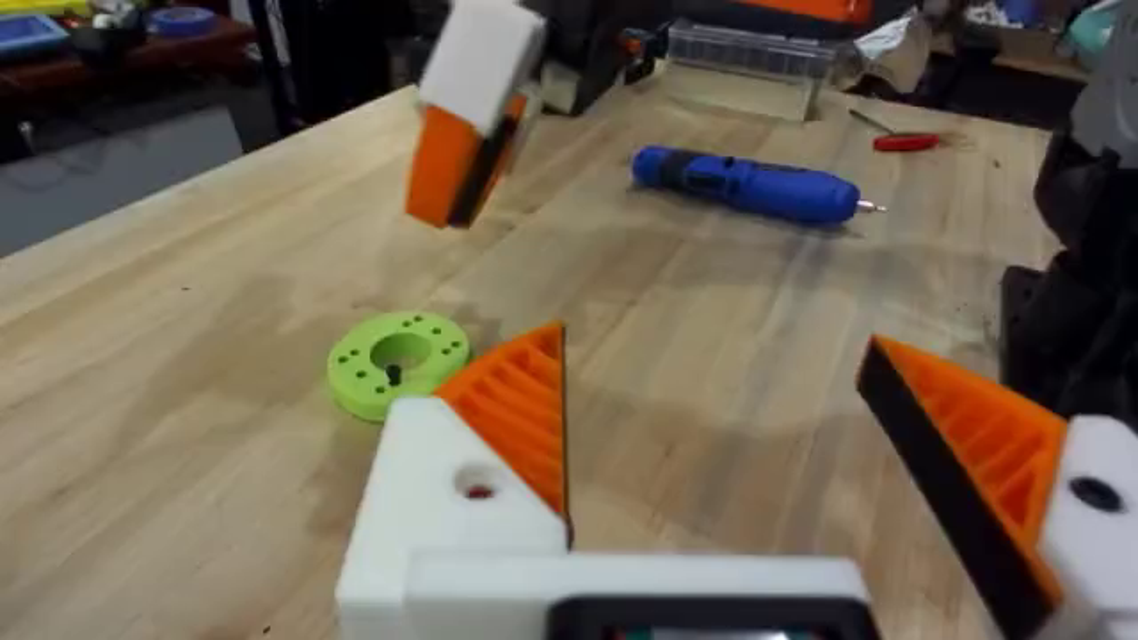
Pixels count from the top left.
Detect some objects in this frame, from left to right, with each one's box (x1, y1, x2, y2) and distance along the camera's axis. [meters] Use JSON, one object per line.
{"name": "green plastic ring", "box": [327, 311, 471, 421], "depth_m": 0.417}
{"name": "blue electric screwdriver", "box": [633, 146, 886, 226], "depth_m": 0.573}
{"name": "clear plastic box", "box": [667, 21, 837, 121], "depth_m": 0.751}
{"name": "red screwdriver", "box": [850, 108, 941, 153], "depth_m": 0.723}

